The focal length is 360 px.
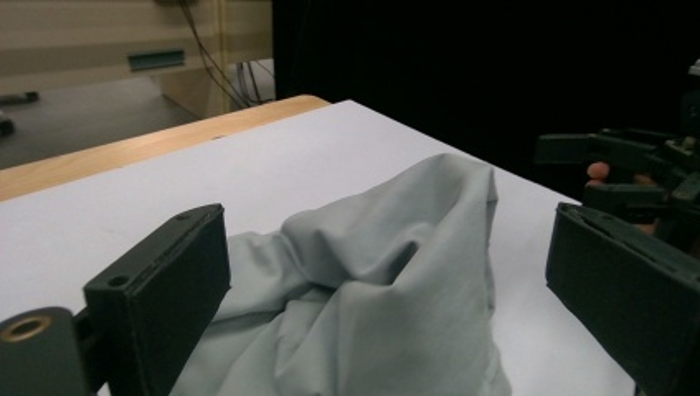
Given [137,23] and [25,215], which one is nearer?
[25,215]

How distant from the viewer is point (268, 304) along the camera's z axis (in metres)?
0.266

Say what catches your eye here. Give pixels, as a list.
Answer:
- cloth [372,279]

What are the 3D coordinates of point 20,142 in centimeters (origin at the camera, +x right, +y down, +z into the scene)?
(-126.2, -21.3, 136.1)

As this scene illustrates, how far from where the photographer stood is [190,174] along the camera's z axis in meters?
0.405

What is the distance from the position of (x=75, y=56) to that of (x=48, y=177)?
1073 mm

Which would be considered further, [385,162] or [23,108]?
[23,108]

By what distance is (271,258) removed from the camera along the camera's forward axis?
28.2 centimetres

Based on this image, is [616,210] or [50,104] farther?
[50,104]

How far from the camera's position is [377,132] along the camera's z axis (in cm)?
56.7

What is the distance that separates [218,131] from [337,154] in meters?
0.182

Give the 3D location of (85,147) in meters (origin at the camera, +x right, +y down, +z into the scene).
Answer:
(-1.042, -0.199, 1.396)

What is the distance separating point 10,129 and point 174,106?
0.626 m

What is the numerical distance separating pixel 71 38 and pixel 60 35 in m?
0.029

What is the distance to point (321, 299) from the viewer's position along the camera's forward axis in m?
0.275

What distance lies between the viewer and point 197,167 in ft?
1.368

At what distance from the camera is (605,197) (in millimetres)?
208

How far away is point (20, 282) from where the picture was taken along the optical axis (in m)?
0.266
